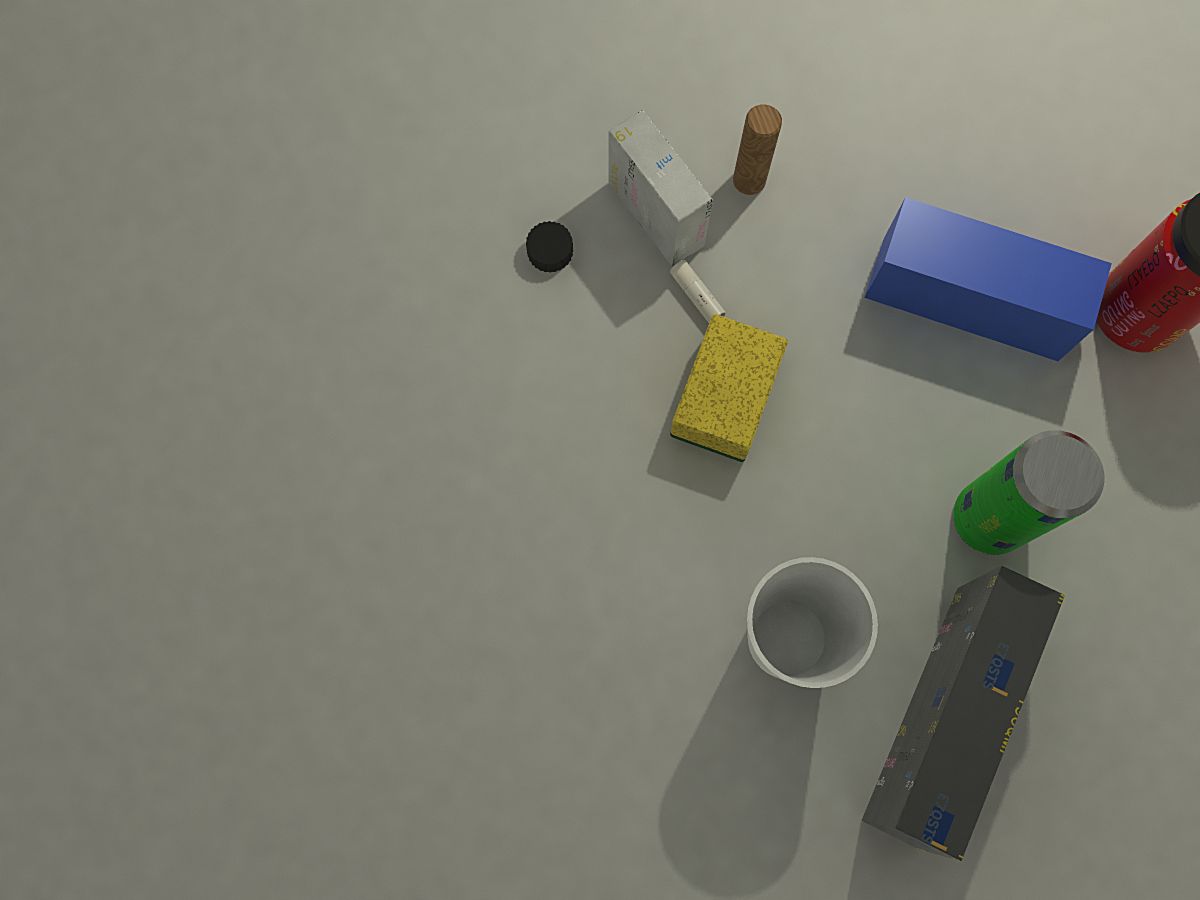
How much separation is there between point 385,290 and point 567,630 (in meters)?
0.282

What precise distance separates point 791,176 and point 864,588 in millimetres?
340

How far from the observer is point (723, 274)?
86.7 centimetres

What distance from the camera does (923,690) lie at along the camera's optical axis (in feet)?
2.510

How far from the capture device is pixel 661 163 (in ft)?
2.645

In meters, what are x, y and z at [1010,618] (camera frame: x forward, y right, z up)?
(0.706, 0.245, -0.101)

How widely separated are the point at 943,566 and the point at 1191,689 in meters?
0.179

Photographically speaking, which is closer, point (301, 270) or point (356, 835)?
point (356, 835)

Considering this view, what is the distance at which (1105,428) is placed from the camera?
2.739ft

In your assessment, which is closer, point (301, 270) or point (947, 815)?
point (947, 815)

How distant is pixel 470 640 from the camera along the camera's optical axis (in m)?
0.800

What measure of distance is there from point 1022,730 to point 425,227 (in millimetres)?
547

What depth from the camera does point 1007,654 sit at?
2.299ft

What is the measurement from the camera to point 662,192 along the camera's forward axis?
80.1 cm

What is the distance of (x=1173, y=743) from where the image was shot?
77.9 cm

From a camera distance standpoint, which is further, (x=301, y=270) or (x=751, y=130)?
(x=301, y=270)

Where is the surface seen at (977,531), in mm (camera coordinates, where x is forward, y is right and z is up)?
(779, 249, -54)
